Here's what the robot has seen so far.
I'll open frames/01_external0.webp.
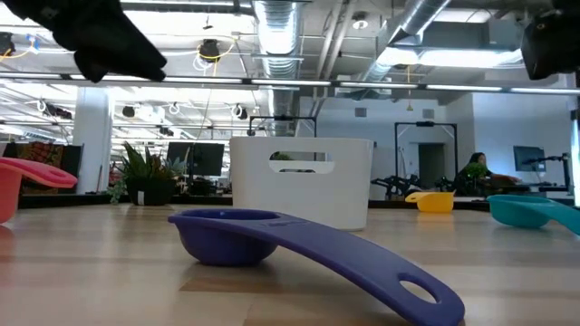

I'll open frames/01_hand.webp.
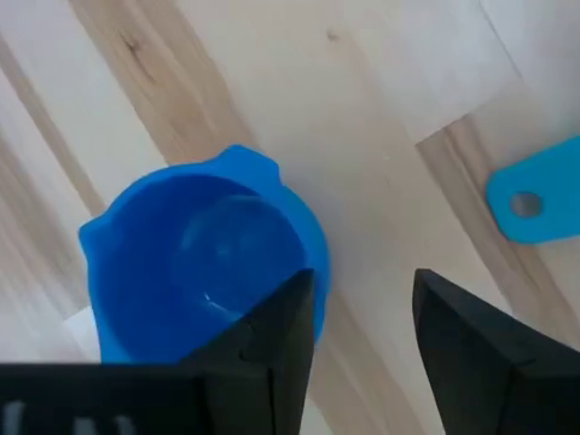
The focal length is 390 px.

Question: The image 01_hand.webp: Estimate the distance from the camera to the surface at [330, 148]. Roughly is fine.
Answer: 6 inches, roughly.

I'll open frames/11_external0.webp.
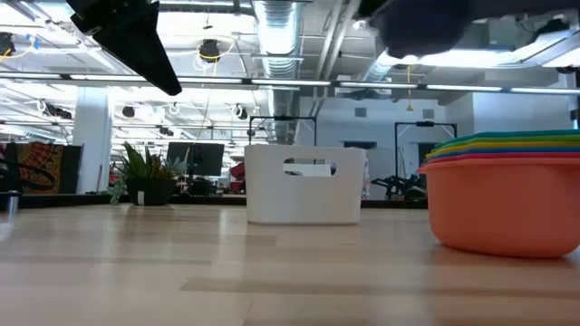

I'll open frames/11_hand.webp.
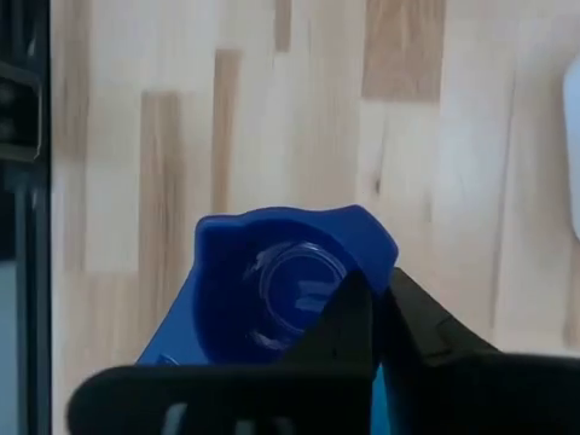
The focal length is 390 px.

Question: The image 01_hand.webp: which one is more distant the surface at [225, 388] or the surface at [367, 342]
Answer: My answer is the surface at [367, 342].

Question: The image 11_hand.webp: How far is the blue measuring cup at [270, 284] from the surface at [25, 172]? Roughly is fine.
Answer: My estimate is 8 inches.

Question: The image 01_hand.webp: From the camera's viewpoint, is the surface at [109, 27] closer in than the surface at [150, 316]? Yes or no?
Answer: No

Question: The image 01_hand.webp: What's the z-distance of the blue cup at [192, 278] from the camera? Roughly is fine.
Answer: 6 inches.

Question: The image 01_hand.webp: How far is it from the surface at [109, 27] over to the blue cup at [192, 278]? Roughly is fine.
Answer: They're about 4 inches apart.

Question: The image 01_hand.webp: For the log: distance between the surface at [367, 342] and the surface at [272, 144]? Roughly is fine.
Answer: 4 inches or so.

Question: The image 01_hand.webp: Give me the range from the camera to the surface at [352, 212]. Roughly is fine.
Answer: The depth is 6 inches.

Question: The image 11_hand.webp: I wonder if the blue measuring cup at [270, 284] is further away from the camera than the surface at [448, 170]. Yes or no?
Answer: No

